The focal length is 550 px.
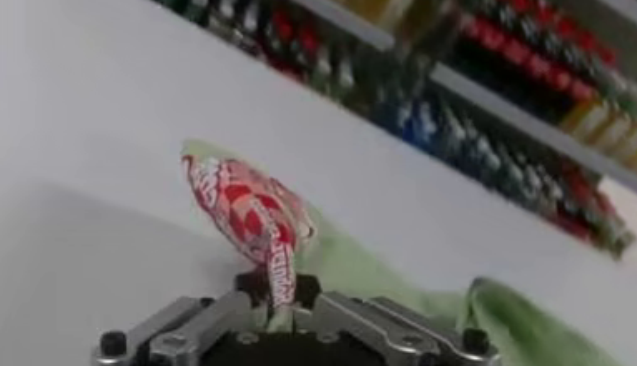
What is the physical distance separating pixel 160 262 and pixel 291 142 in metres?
0.21

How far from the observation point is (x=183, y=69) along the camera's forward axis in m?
0.46

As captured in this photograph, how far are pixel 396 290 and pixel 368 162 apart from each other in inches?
6.44

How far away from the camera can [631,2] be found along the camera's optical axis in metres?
1.41

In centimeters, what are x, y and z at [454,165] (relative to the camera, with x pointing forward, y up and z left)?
(160.8, 5.1, -37.6)

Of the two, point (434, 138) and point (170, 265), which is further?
point (434, 138)

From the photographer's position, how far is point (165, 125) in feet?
1.25

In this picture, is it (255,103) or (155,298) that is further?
(255,103)

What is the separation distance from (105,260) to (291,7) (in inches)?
54.46

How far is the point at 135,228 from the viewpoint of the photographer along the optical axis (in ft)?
0.96

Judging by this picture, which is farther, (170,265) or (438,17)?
(438,17)

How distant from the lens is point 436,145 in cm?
157.3

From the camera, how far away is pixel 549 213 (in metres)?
1.69

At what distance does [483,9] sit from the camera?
1403 millimetres

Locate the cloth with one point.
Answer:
[551, 365]

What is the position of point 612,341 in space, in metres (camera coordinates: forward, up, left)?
(0.547, -0.143, -0.264)

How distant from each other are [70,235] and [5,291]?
0.05 m

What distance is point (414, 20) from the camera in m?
1.37
